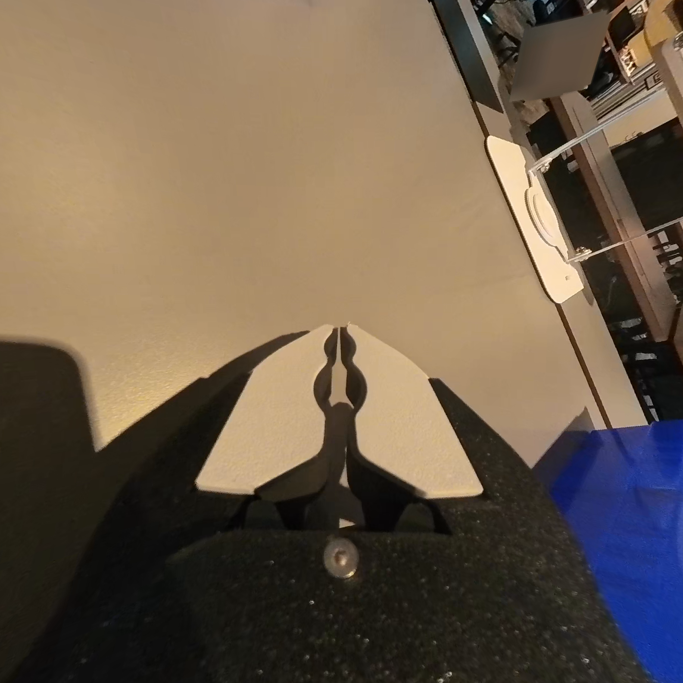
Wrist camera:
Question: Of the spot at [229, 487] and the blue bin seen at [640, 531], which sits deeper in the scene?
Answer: the blue bin seen at [640, 531]

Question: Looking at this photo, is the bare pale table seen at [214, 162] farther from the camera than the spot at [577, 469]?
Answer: no

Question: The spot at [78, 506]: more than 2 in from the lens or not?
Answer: yes

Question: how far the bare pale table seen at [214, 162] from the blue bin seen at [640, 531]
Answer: roughly 31.2 cm

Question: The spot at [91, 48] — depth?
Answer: roughly 13.2 cm

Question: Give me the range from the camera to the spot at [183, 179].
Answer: roughly 14.0 cm

